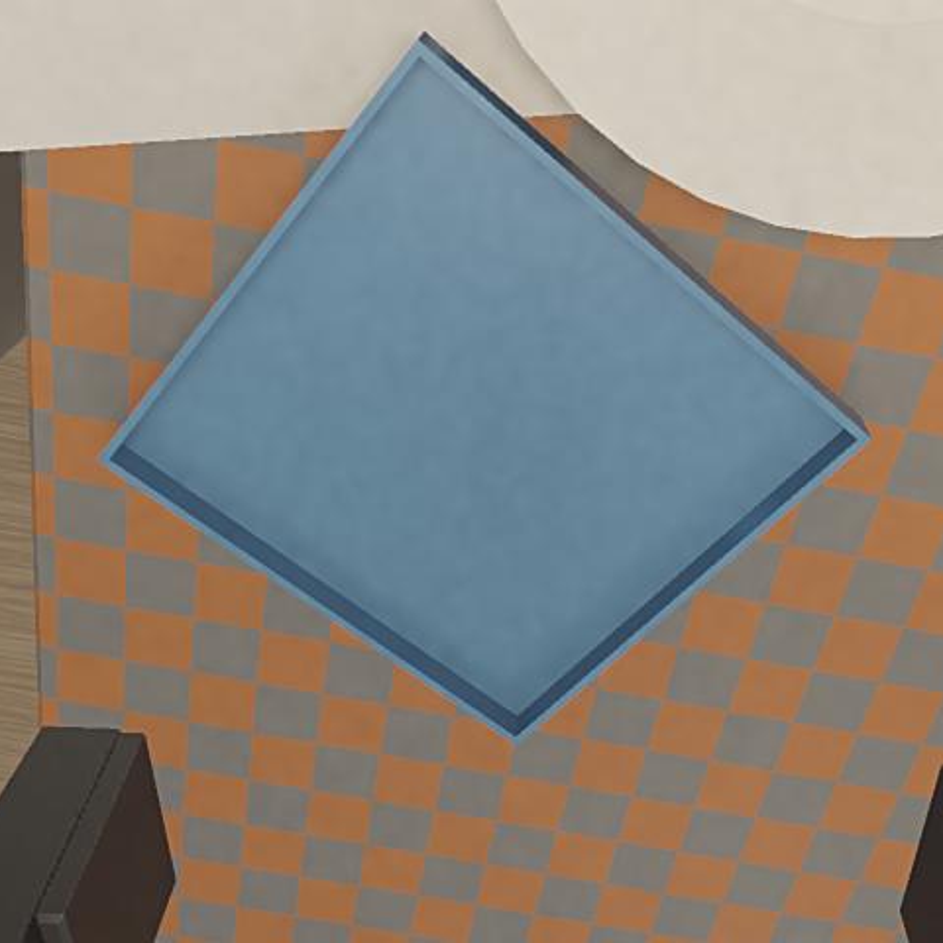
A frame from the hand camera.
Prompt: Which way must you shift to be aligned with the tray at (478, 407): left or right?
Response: Left

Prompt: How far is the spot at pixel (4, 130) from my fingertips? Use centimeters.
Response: ~20.7 cm

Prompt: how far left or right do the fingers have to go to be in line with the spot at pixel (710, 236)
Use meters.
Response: 0.034 m to the right

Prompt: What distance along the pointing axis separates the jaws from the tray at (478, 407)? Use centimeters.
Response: ~16.1 cm

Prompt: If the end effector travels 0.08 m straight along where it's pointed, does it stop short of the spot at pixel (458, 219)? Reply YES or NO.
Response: YES

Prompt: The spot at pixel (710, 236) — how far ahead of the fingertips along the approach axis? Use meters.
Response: ~0.166 m

